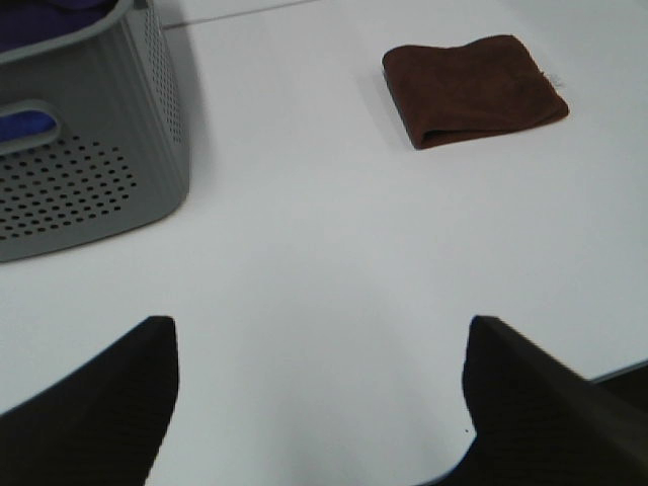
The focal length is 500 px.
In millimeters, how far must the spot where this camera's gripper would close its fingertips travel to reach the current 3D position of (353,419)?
255

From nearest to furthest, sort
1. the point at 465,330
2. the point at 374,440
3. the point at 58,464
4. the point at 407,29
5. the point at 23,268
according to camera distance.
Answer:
the point at 58,464
the point at 374,440
the point at 465,330
the point at 23,268
the point at 407,29

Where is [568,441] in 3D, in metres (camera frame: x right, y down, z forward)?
(0.038, 0.034, 0.077)

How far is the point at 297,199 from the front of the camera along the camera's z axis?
0.48 metres

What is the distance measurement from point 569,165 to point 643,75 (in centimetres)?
17.8

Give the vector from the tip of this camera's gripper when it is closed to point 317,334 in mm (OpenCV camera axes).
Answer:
(-4, 57, 271)

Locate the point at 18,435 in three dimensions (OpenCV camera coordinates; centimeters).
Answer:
(-4.2, 3.0, 7.0)

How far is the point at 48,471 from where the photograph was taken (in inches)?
2.55

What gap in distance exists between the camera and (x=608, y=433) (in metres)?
0.07

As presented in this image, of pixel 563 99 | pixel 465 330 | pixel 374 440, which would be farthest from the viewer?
pixel 563 99

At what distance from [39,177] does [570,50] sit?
575 millimetres

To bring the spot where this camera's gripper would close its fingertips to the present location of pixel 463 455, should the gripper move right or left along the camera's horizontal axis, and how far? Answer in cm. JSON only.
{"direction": "right", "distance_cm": 9.4}

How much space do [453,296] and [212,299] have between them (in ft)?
0.65

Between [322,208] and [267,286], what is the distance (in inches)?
3.73

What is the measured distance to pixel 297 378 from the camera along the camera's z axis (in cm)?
37.1

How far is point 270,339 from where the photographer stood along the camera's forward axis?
39.0 cm

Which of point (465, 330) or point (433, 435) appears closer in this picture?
point (433, 435)

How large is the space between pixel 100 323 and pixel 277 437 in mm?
174

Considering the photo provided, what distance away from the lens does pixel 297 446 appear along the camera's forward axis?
0.34 m

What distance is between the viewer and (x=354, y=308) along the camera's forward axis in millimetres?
403

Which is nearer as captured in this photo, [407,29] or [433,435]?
[433,435]

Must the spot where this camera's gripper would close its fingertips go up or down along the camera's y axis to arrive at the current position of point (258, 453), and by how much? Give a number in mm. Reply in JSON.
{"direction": "down", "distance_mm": 125}

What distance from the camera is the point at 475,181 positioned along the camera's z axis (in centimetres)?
47.9

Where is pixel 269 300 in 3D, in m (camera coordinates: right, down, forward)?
(-0.043, 0.065, 0.412)

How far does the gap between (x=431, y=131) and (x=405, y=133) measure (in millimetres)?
27

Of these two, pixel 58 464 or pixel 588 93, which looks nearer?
pixel 58 464

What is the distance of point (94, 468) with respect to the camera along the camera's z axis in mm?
79
